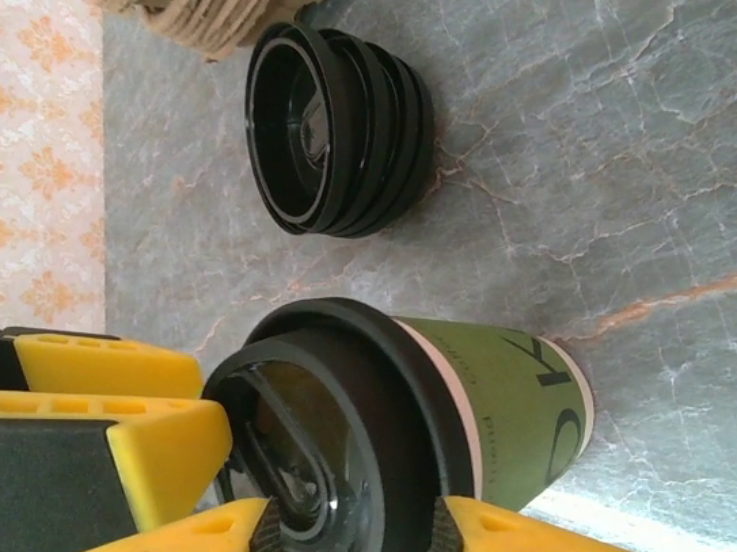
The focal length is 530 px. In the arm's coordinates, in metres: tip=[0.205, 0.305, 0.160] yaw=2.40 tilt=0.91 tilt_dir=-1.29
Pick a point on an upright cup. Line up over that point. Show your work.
Upright cup: at (512, 408)
Going straight down, the gripper lands at: (469, 478)
Error right in the picture ~ -0.010 m (measured parallel to the ground, though from here the point appears right of the landing spot)
Error up in the picture ~ 0.010 m
Picture right, in the arm's axes = (cos(yaw), sin(yaw)) = (cos(2.40), sin(2.40)) = (-0.737, 0.675)
Picture up, in the arm's axes = (-sin(yaw), cos(yaw)) = (-0.675, -0.737)
Move = error right * picture right + error up * picture up = -0.010 * (-0.737, 0.675) + 0.010 * (-0.675, -0.737) = (0.001, -0.014) m
Goal = tip + move = (0.205, 0.305) + (0.001, -0.014) = (0.206, 0.291) m
Length of the move = sqrt(0.001**2 + (-0.014)**2) = 0.014 m
Lined up before the move (within 0.02 m)? 0.014 < 0.02, so yes
